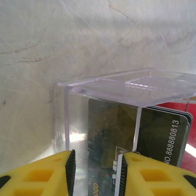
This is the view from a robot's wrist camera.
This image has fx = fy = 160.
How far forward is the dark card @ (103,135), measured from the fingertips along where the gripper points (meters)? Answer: 0.013
